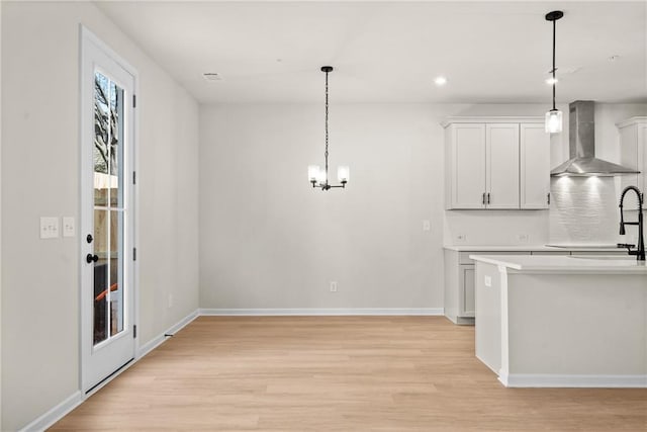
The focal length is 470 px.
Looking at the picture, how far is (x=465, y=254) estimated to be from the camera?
5.43 meters

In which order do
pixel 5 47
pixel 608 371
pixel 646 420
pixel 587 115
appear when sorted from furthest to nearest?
pixel 587 115, pixel 608 371, pixel 646 420, pixel 5 47

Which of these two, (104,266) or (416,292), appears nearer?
(104,266)

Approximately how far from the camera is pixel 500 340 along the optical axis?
3.48 m

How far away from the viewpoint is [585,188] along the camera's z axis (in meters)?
5.95

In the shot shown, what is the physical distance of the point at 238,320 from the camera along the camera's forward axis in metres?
5.66

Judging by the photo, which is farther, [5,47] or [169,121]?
[169,121]

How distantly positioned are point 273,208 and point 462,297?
2.53 metres

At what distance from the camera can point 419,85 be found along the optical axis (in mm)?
5199

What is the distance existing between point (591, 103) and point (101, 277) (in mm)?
5808

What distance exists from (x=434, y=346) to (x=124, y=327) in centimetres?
274

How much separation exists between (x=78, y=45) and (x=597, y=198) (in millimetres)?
5889

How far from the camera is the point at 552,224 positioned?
595cm

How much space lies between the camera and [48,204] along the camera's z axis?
104 inches

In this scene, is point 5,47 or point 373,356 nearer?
point 5,47

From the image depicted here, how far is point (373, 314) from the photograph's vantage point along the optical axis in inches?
234

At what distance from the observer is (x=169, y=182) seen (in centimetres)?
483

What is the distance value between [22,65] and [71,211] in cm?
88

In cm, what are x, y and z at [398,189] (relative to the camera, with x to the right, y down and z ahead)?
(96, -33, 599)

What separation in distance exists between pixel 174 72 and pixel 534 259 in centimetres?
376

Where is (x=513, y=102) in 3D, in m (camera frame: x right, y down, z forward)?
(2.39, -1.42, 5.93)

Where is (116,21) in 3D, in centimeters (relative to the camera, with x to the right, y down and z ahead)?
(-154, -145, 351)

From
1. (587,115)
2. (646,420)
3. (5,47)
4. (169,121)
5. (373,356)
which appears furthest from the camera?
(587,115)
